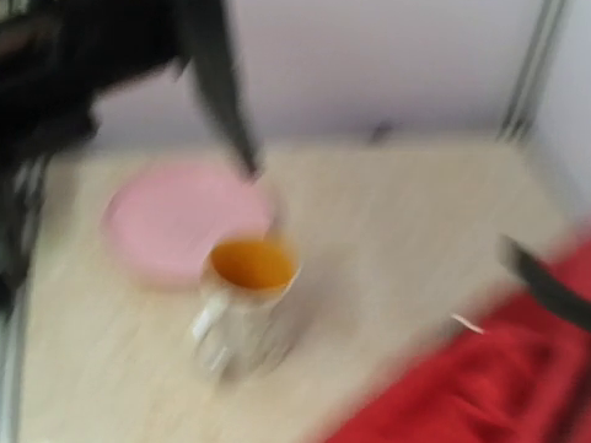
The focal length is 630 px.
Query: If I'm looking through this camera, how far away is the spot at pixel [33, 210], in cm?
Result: Its depth is about 74.2 centimeters.
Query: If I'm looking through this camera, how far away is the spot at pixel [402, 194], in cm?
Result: Its depth is about 80.1 centimeters.
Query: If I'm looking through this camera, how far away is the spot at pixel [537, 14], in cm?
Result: Its depth is about 87.0 centimeters.
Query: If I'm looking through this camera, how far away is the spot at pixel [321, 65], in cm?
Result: Its depth is about 87.5 centimeters.
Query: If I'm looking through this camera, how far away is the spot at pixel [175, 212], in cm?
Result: Its depth is about 74.5 centimeters.
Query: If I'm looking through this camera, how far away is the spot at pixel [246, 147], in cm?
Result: Its depth is about 24.2 centimeters.
